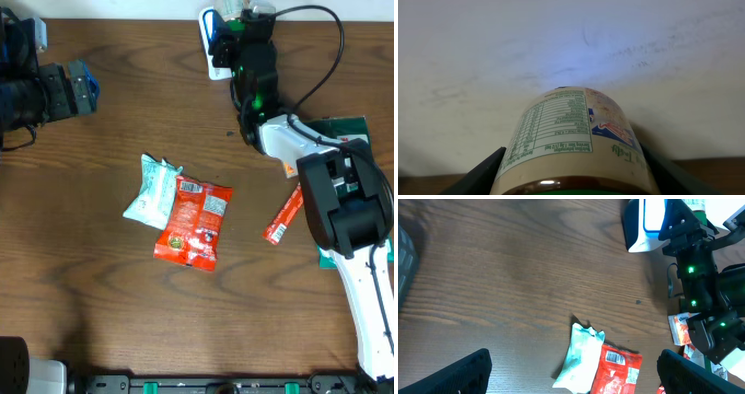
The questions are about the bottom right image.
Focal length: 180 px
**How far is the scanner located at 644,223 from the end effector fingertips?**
The distance from the fingertips to the scanner located at 644,223 is 379 millimetres.

